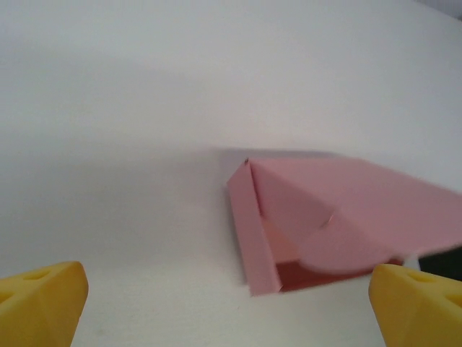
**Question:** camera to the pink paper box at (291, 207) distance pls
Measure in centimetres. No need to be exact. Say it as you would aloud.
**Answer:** Nineteen centimetres.

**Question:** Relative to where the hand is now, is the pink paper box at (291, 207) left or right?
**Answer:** Right.

